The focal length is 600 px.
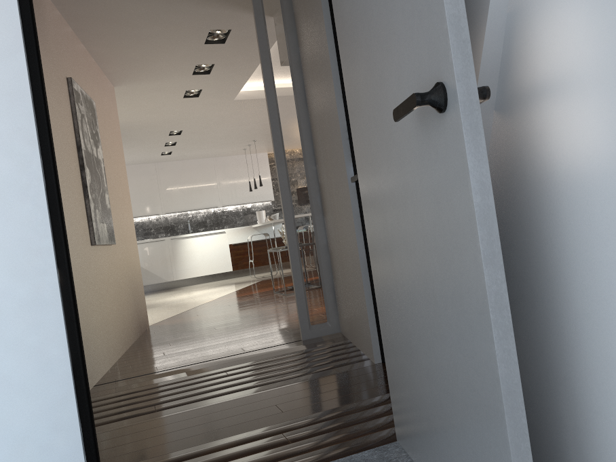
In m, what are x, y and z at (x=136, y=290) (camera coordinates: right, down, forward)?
(-1.62, 0.56, 5.88)

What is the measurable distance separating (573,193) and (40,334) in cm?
138

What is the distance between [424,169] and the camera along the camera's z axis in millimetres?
1307

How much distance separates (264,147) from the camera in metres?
12.0

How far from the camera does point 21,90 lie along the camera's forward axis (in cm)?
167

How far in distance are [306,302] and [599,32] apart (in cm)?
340

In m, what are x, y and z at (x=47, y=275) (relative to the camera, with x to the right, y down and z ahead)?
(-0.69, 0.12, 1.67)

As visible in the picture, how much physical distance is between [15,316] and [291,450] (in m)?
0.99

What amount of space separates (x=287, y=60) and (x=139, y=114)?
4.08 metres

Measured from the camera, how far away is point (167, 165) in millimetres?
12223

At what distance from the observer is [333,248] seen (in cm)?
397

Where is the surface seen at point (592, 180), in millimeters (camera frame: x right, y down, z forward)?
(486, -86, 978)

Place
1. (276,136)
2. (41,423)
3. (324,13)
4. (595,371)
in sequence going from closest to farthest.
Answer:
1. (595,371)
2. (41,423)
3. (324,13)
4. (276,136)

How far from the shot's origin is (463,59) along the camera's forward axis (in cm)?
106

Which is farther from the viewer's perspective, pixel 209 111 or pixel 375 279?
pixel 209 111

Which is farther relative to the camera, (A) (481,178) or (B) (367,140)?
(B) (367,140)

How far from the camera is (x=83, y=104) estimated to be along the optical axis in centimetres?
455

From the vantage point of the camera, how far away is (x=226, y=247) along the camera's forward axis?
12.1 m

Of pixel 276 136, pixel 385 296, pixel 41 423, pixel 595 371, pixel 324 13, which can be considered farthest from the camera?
pixel 276 136

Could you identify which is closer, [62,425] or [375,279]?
[62,425]

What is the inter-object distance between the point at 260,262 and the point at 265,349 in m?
8.30

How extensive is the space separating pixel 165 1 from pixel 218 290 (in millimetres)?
6009

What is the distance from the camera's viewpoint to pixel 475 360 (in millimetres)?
1170
